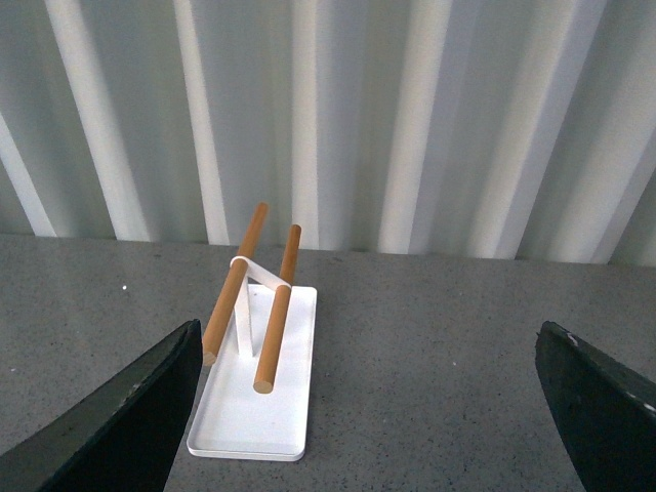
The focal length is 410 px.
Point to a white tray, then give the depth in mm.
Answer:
(257, 411), 411 mm

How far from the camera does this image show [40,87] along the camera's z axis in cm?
57.9

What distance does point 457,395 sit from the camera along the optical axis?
44.0cm

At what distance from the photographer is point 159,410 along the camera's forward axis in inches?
3.09

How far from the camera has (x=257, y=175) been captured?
0.649 m

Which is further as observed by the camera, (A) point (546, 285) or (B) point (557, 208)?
(B) point (557, 208)

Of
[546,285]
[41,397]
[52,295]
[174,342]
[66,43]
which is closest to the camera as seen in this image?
[174,342]

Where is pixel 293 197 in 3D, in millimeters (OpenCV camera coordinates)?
(-55, -88, 651)

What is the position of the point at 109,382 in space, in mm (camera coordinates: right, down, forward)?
(-40, 24, 74)

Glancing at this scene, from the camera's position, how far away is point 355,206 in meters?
0.672

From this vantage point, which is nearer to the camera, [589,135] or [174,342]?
[174,342]

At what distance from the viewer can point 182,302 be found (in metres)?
0.552

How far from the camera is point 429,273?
64.0cm

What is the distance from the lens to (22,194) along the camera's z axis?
64.3 centimetres

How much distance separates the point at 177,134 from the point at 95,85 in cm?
12.1

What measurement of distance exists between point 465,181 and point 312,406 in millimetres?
425

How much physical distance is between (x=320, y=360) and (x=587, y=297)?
418 mm

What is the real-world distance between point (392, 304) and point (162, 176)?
41.6 cm
